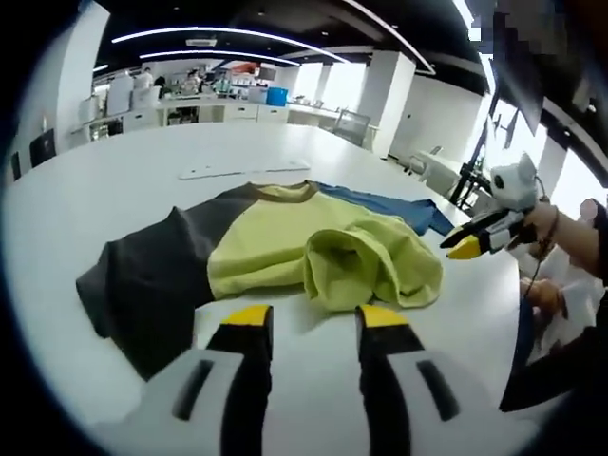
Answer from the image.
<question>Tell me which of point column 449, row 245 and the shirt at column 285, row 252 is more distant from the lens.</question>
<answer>Between point column 449, row 245 and the shirt at column 285, row 252, the more distant from the lens is point column 449, row 245.</answer>
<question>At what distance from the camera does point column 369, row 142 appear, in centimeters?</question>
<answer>In camera coordinates, point column 369, row 142 has a depth of 373.1 cm.</answer>
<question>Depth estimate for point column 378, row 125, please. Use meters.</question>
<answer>Point column 378, row 125 lies at roughly 3.782 m from the camera.</answer>
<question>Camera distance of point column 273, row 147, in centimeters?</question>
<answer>The distance between the lens and point column 273, row 147 is 55.2 cm.</answer>
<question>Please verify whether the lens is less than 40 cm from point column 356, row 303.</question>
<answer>yes</answer>
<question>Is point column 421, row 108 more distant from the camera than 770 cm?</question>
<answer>no</answer>
